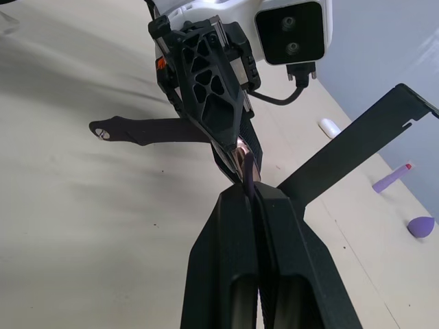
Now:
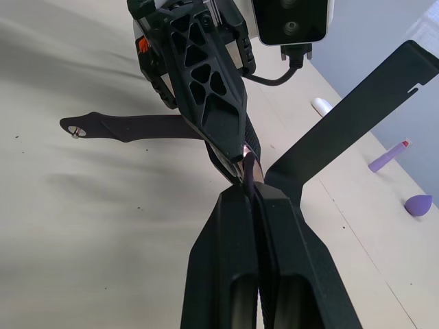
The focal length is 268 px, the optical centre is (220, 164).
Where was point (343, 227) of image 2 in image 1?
[344, 247]
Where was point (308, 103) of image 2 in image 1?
[315, 124]
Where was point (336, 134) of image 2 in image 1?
[337, 161]
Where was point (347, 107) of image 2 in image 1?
[347, 138]
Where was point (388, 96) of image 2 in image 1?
[384, 130]
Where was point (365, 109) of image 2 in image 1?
[364, 140]
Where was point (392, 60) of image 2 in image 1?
[387, 99]
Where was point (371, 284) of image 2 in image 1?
[369, 303]
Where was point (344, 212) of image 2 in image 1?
[346, 232]
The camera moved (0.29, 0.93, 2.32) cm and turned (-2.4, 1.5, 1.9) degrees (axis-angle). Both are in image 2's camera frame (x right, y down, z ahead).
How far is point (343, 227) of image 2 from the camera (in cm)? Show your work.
In image 1: (344, 247)
Lens distortion: small
With the camera's turn undone = (344, 247) rotated by (2.4, -1.5, -1.9) degrees = (337, 230)
Parallax in x = 337 - 343 = -6 px, too small to triangulate
Estimated depth ≈ 31.3 cm
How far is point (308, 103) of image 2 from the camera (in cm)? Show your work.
In image 1: (315, 124)
Lens distortion: small
With the camera's turn undone = (315, 124) rotated by (2.4, -1.5, -1.9) degrees = (306, 110)
Parallax in y = 110 - 103 = 7 px, too small to triangulate
Estimated depth ≈ 55.3 cm
